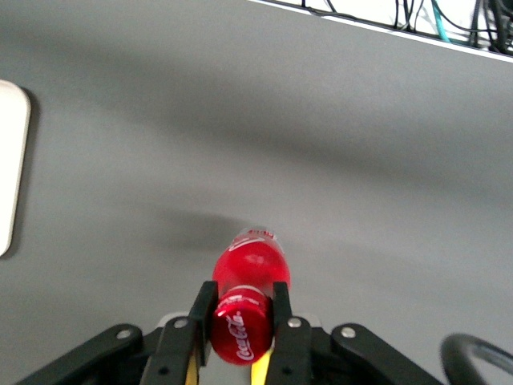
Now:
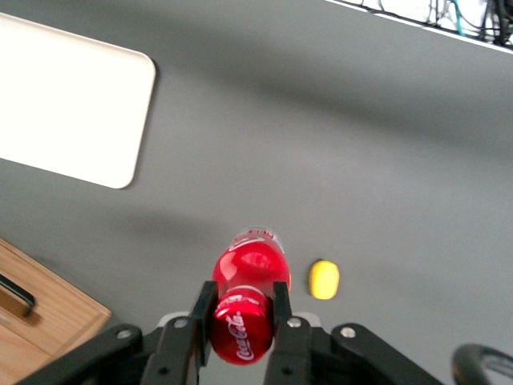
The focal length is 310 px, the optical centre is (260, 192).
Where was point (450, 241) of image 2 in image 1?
[441, 320]
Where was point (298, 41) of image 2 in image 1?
[218, 57]
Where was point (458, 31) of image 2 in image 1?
[440, 35]
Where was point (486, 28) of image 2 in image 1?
[479, 30]
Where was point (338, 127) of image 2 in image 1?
[279, 171]
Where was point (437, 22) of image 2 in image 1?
[408, 23]
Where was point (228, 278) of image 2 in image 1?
moved
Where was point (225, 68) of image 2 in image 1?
[122, 97]
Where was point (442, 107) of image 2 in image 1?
[421, 139]
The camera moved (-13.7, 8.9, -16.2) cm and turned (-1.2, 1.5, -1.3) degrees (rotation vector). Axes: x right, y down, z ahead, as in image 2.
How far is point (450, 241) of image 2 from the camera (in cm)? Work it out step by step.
Same point in image 1: (441, 320)
Lens distortion: small
Without the rotation = (441, 320) rotated by (1.2, -1.5, 1.3) degrees = (426, 315)
Disparity in y = 315 − 241 = 74 px
Pixels from centre = 315 − 192 = 123 px
Depth = (focal length × move down − pixels from centre × move ahead) ÷ disparity = (310 × 8.9 − 123 × (-16.2)) ÷ 74 = (2759 − (-1992.6)) ÷ 74 = 4751.6 ÷ 74 = 64.2 cm
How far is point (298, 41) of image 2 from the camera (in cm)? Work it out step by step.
Same point in image 1: (218, 57)
Lens distortion: small
Without the rotation = (218, 57) rotated by (1.2, -1.5, 1.3) degrees = (212, 48)
Disparity in x = 212 − 298 = -86 px
Pixels from centre = 212 − 260 = -48 px
Depth = (focal length × move right − pixels from centre × move ahead) ÷ disparity = (310 × (-13.7) − (-48) × (-16.2)) ÷ (-86) = (-4247 − 777.6) ÷ (-86) = -5024.6 ÷ (-86) = 58.4 cm
